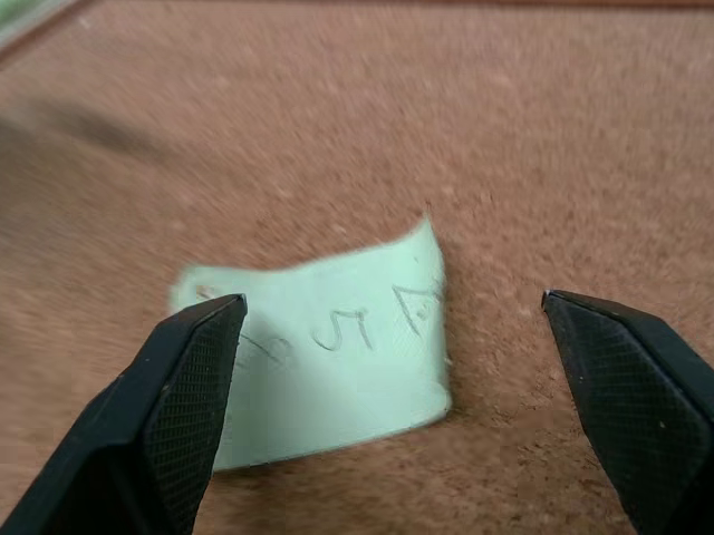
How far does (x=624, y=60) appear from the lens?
165 mm

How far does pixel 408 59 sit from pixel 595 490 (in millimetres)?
166

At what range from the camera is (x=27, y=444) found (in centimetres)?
10.3

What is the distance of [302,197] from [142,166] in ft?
0.22

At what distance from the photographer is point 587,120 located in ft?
0.48

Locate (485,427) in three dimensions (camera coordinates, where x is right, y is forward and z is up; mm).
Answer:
(29, 93, -34)

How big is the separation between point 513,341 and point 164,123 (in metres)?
0.16

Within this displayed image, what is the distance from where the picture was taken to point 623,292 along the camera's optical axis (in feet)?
0.35

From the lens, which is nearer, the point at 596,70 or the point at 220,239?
the point at 220,239

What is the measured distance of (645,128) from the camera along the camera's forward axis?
141mm

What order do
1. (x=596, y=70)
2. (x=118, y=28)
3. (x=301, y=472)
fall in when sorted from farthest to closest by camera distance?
(x=118, y=28), (x=596, y=70), (x=301, y=472)

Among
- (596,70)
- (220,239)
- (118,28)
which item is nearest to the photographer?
(220,239)

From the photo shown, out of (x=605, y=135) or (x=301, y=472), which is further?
(x=605, y=135)

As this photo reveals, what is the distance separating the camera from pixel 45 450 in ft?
0.33

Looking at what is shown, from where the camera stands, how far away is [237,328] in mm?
95

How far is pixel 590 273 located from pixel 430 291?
1.63 inches

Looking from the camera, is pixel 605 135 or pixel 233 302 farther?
pixel 605 135

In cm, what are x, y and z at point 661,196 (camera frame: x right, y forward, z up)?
(8.8, 12.4, 2.0)

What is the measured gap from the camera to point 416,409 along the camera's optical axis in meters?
0.10

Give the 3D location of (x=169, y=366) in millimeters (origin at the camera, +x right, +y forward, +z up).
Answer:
(-28, 68, -15)

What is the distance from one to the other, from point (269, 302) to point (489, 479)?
0.219 feet

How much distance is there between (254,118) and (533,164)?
0.341 feet

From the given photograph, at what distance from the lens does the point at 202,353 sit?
3.02 inches
